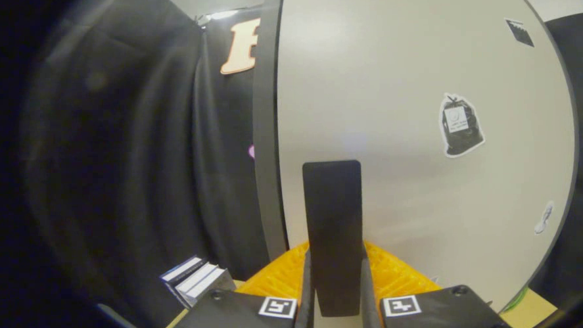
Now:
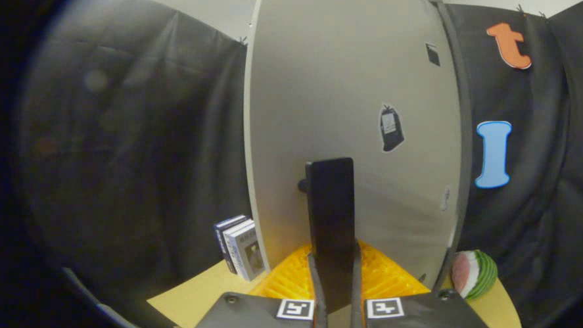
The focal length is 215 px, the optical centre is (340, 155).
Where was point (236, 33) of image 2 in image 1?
[193, 11]
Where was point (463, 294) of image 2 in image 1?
[498, 310]
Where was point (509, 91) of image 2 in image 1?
hidden
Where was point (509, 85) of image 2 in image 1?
hidden
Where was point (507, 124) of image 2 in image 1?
hidden
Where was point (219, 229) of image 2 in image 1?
[170, 285]
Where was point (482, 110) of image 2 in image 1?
hidden
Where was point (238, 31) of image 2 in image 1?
[195, 9]
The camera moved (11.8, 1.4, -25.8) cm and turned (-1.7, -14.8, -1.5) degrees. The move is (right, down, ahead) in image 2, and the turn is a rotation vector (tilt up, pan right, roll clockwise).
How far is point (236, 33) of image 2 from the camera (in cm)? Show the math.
In image 1: (193, 11)
Lens distortion: too large to triangulate
Estimated depth ~ 100.7 cm
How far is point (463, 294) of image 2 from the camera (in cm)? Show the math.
In image 1: (498, 310)
Lens distortion: too large to triangulate
Estimated depth ~ 46.0 cm
